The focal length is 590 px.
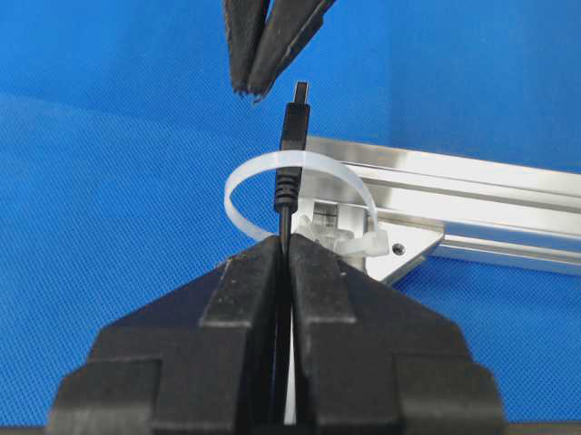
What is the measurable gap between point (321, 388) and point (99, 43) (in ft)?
0.741

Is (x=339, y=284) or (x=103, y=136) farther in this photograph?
(x=103, y=136)

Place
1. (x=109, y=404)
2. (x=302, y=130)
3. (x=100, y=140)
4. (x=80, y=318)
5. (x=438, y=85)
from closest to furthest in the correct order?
(x=109, y=404)
(x=302, y=130)
(x=80, y=318)
(x=100, y=140)
(x=438, y=85)

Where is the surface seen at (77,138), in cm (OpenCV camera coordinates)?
(-8.3, -3.5, 23.6)

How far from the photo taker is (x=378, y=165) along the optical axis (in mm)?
202

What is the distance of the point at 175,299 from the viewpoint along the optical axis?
0.105m

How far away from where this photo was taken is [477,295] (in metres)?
0.212

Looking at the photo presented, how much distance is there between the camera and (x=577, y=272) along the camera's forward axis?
8.41 inches

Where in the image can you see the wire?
(293, 136)

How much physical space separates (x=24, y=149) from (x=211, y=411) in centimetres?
18.8

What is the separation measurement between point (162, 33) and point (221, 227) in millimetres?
104

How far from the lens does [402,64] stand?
0.870 ft

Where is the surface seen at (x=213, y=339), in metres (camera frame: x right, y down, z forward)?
(-0.011, 0.017, 0.088)

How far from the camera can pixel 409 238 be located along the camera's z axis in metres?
0.197

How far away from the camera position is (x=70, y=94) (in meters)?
0.246

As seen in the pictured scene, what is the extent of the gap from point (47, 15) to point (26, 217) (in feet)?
0.346

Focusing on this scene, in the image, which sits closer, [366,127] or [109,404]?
[109,404]

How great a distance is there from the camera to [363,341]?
87mm
